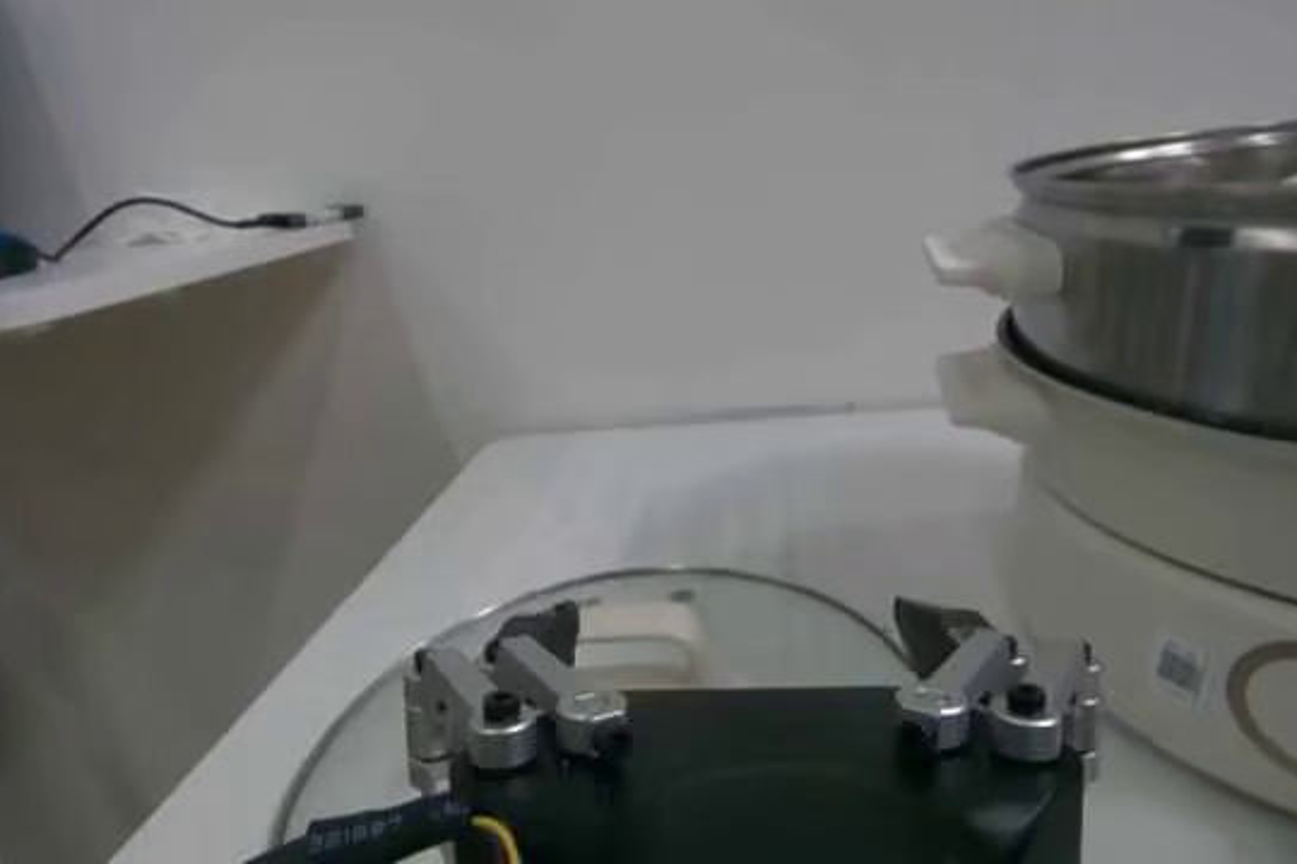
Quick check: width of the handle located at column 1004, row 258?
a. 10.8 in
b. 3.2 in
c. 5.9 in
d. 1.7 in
d
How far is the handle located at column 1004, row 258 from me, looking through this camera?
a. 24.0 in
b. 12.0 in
b
